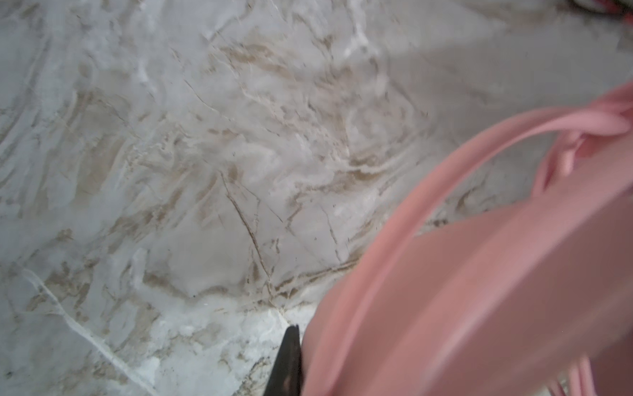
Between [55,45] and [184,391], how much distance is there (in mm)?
316

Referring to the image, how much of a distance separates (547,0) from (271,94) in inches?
10.11

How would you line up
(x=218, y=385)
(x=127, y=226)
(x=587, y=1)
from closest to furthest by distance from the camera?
(x=218, y=385) < (x=127, y=226) < (x=587, y=1)

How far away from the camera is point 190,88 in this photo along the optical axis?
0.219m

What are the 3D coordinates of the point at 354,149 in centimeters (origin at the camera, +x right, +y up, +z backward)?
(3.1, 3.7, -20.4)

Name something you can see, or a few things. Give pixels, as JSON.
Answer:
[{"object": "pink headband", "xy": [494, 295]}]

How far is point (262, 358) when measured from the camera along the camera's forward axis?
177mm

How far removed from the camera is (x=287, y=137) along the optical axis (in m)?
0.208

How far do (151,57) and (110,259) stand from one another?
173mm

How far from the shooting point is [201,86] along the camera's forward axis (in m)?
0.219

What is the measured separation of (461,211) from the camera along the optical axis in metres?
0.192

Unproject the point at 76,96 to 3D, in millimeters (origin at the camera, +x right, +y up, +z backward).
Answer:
(-222, 88, -221)

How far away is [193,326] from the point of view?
7.19 inches

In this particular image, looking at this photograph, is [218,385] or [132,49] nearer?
[218,385]

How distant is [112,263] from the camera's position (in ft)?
0.634

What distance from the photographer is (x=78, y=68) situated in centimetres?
22.6

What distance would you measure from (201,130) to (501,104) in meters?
0.256

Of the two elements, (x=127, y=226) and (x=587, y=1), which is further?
(x=587, y=1)
